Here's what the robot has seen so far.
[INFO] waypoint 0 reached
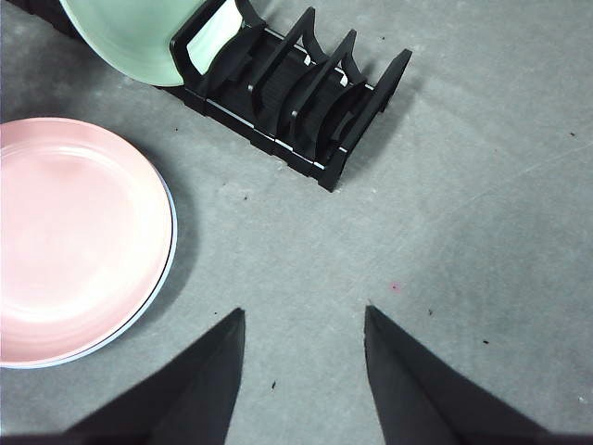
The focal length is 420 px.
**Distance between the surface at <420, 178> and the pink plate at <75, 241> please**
Somewhere around 32.0 centimetres.

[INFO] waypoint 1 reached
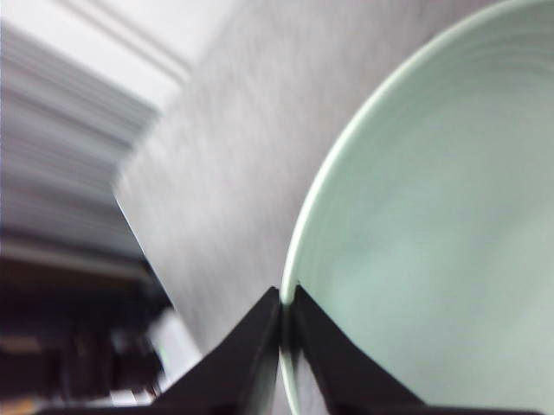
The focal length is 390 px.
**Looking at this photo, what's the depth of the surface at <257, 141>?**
Looks like 54.9 centimetres.

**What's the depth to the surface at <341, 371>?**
It's 7.5 centimetres away.

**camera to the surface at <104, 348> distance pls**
Estimated at 49.0 centimetres.

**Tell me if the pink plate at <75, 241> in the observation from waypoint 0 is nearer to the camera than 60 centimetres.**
yes

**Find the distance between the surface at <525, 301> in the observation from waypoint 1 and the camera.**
19.3 centimetres, roughly.

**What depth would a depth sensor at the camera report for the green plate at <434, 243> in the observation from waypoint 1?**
Somewhere near 17.7 centimetres.

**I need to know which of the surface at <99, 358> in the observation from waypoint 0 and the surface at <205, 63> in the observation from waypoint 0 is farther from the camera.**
The surface at <205, 63> in the observation from waypoint 0, I'd say.

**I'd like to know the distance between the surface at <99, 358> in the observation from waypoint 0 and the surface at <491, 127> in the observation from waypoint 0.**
Best guess: 42.7 centimetres.

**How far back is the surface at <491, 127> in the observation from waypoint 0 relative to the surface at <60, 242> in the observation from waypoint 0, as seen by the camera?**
Approximately 8.0 centimetres.

